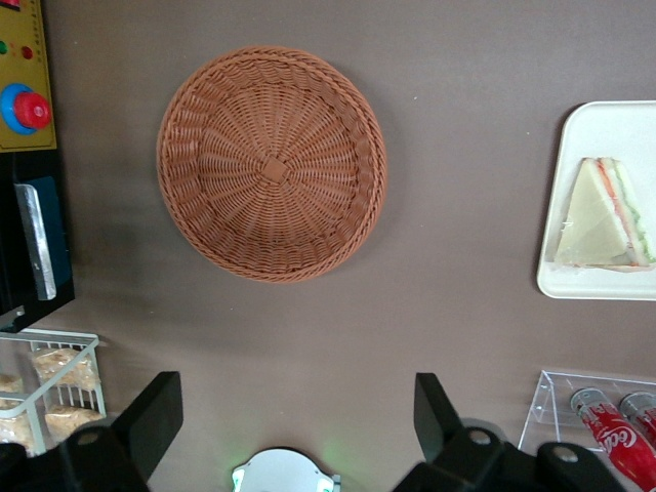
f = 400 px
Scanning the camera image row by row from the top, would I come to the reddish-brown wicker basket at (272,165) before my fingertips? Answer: Yes
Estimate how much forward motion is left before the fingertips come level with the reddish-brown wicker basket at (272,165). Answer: 39.3cm
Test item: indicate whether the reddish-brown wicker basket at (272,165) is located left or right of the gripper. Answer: Left
